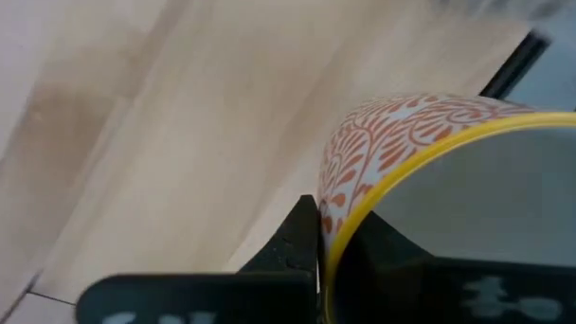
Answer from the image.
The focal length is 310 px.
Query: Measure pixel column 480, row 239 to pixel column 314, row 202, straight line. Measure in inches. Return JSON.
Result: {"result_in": 2.8}
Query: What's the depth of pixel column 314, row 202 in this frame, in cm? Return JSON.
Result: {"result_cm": 9.9}
